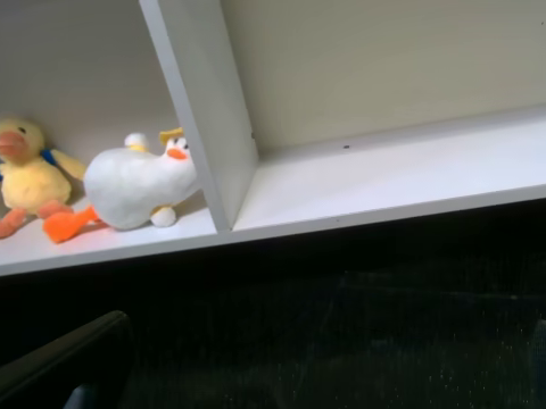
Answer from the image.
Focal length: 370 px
<question>In gripper coordinates, how is the white divider near (184, 22) offset from the fingertips? Use inches. Round it. Number only. Use signs: + is left and up and forward.</question>
<answer>[4, 3, 10]</answer>
<question>How much does the wrist need to advance for the fingertips to be even with the yellow plush duck near (35, 185)? Use inches. Round it. Number only.</question>
<answer>12</answer>
<question>Operator check: the yellow plush duck near (35, 185) left or right of TCP?</question>
<answer>left</answer>
